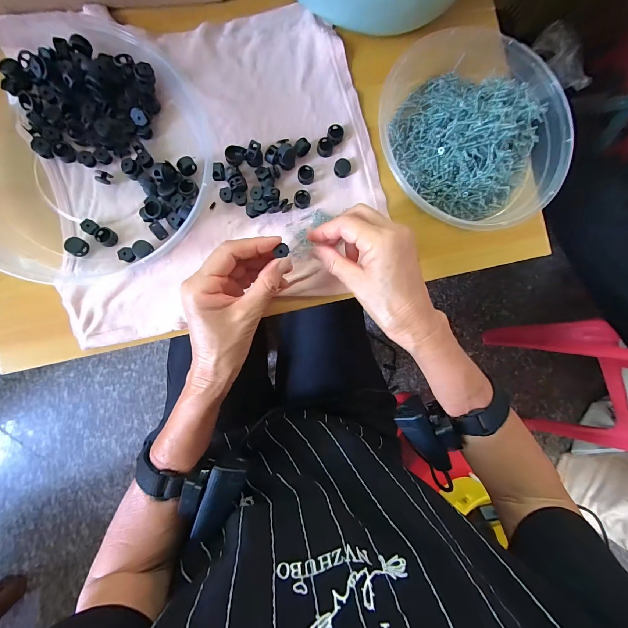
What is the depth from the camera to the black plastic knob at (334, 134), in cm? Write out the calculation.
Opposite edges: (335, 123), (335, 145)
Physical size across the view ≈ 2.3 cm
Size in pixels = 145 − 123 = 22 px
Focal length ≈ 290 px
Depth = focal length × physical size / size in pixels = 290 × 2.3 / 22 = 30.3 cm
